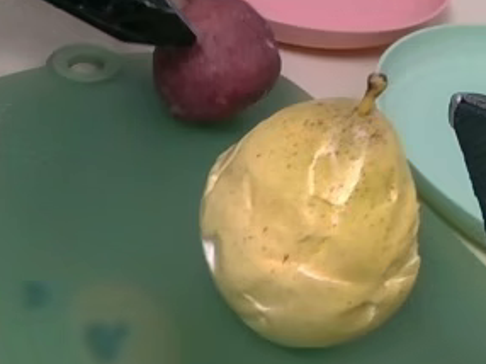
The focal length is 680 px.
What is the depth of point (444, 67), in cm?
38.2
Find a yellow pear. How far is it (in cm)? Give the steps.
Pixel: (310, 201)
Endpoints: (281, 110), (341, 341)
Apparent span = √((341 − 281)² + (341 − 110)²) = 239 px
True span ≈ 7.1 cm
Depth = focal length × true span / apparent span = 680 × 7.1 / 239 = 20.2 cm
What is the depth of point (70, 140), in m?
0.303
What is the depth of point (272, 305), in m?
0.202
